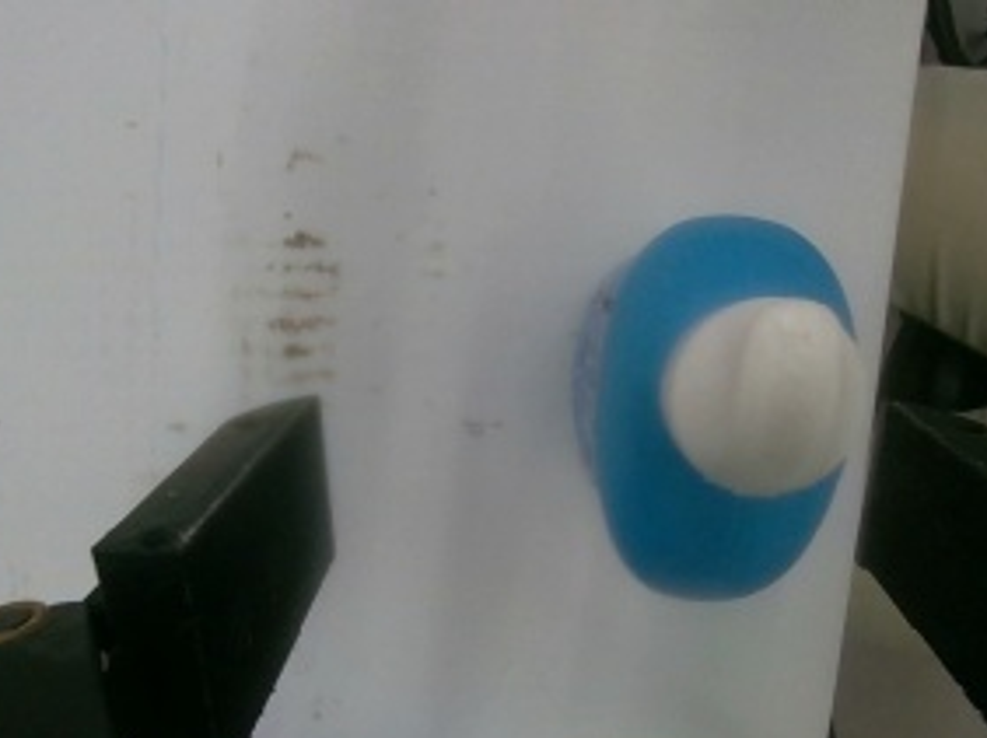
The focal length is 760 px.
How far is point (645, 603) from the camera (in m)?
0.32
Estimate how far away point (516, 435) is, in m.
0.32
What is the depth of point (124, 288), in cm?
31.5
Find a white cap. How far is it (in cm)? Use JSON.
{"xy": [757, 396], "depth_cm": 11.8}
